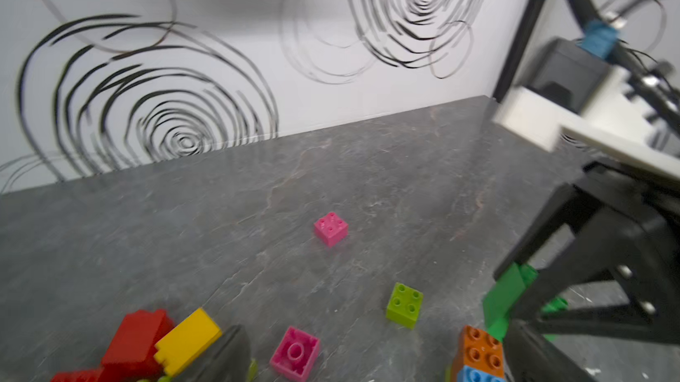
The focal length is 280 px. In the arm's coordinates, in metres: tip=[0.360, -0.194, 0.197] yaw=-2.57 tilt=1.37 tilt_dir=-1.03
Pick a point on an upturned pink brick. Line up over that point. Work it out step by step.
Upturned pink brick: pixel (295, 354)
Going straight down, the gripper lands: below the picture
Error right in the picture ≈ -0.045 m
Error up in the picture ≈ 0.063 m
Picture right, in the arm's axes = (cos(yaw), sin(yaw)) = (cos(-2.57), sin(-2.57)) = (-0.841, -0.541)
Picture up, in the arm's axes = (-sin(yaw), cos(yaw)) = (0.541, -0.841)
Move = error right · picture right + error up · picture up = -0.045 · (-0.841, -0.541) + 0.063 · (0.541, -0.841) = (0.072, -0.029) m
New position = tip + move = (0.360, -0.194) + (0.072, -0.029) = (0.432, -0.223) m
Length of the move = √(0.072² + (-0.029)²) = 0.078 m
Lined up before the move (within 0.02 m)? 0.078 ≥ 0.02, so no
